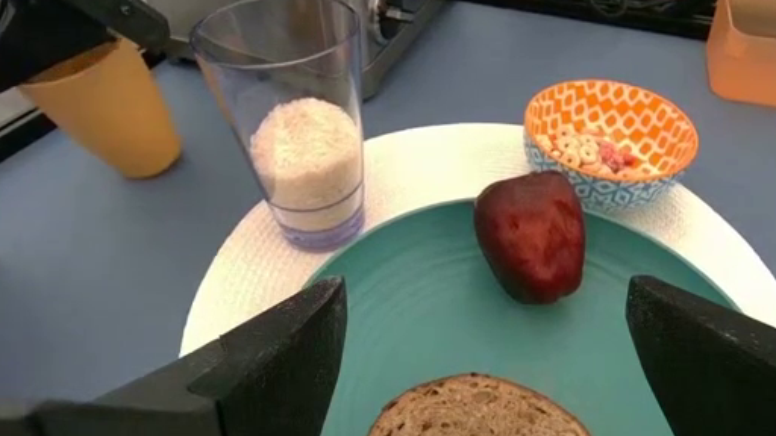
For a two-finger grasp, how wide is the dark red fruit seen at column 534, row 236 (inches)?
2.3
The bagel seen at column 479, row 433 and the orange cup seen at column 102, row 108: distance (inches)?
12.3
